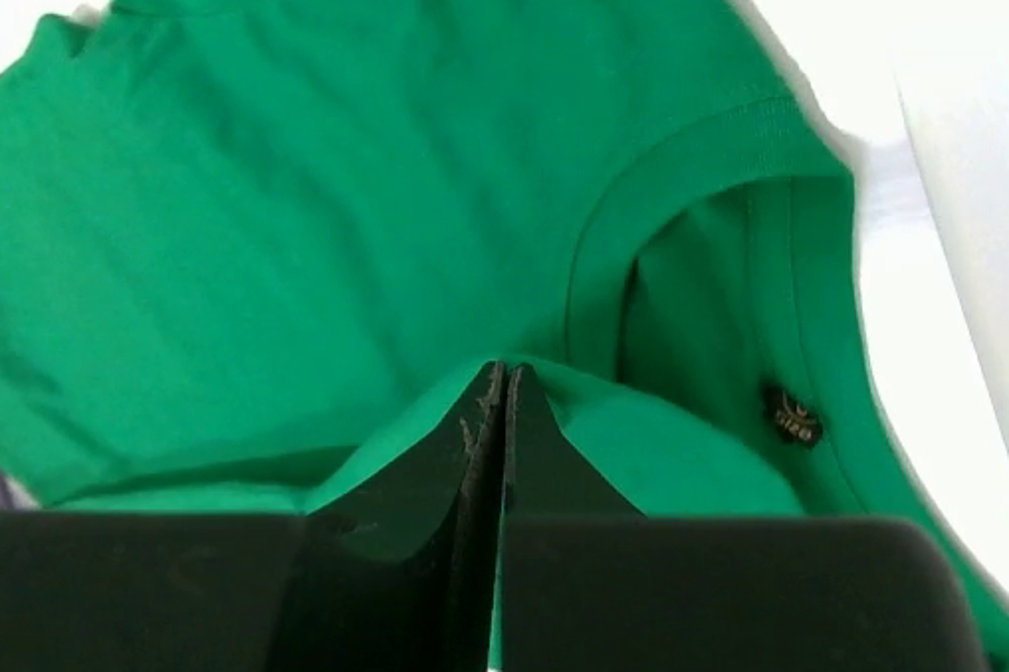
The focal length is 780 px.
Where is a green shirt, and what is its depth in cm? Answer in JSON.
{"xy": [413, 113], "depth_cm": 25.3}
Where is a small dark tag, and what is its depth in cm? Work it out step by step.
Position in the image: (795, 425)
Edge pixels: (762, 398), (816, 441)
Apparent size = √((816 - 762)² + (441 - 398)²) = 69 px
True size ≈ 1.8 cm
Depth = focal length · true size / apparent size = 780 · 1.8 / 69 = 20.3 cm
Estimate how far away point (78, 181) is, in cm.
37.9
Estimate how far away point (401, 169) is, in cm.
26.5
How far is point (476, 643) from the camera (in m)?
0.05
